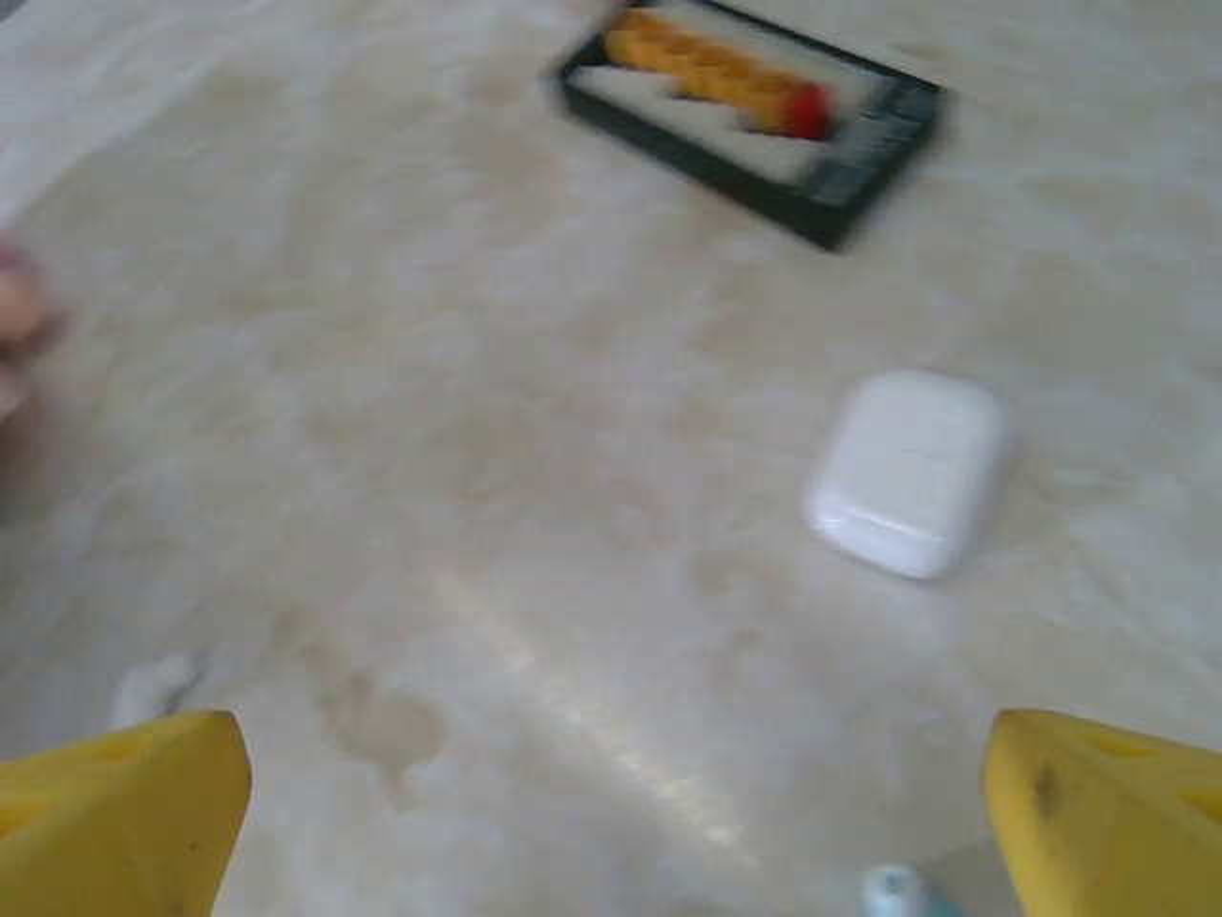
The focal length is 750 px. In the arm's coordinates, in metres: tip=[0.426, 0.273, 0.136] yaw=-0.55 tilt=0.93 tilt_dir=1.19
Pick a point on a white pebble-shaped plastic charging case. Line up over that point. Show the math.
White pebble-shaped plastic charging case: at (902, 491)
Spot straight below the gripper: (719, 797)
Error right in the picture ≈ 0.057 m
Error up in the picture ≈ 0.074 m
Picture right, in the arm's axes = (cos(yaw), sin(yaw)) = (cos(-0.55), sin(-0.55)) = (0.853, -0.523)
Picture up, in the arm's axes = (-sin(yaw), cos(yaw)) = (0.523, 0.853)
Move = error right * picture right + error up * picture up = 0.057 * (0.853, -0.523) + 0.074 * (0.523, 0.853) = (0.087, 0.033) m
Goal = tip + move = (0.426, 0.273) + (0.087, 0.033) = (0.513, 0.306) m
Length of the move = sqrt(0.087^2 + 0.033^2) = 0.093 m
Lined up to begin with (within 0.02 m)? 0.093 >= 0.02, so no
